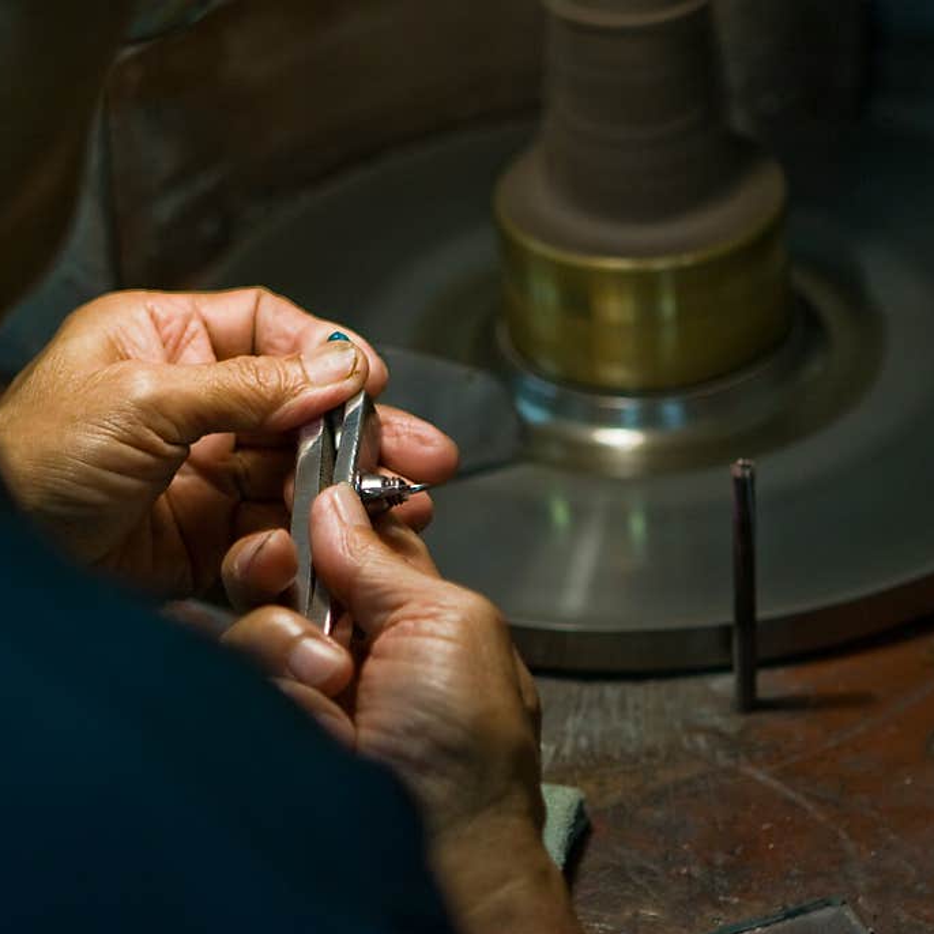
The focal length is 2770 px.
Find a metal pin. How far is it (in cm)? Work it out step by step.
Location: (744, 590)
Edges: (741, 459), (744, 712)
Apparent size = √((744 - 741)² + (712 - 459)²) = 253 px
Actual size ≈ 9.5 cm
Distance = focal length · actual size / apparent size = 2770 · 9.5 / 253 = 104.0 cm
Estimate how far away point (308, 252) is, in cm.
132.9
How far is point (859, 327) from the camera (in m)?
1.23
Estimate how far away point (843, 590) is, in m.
1.07
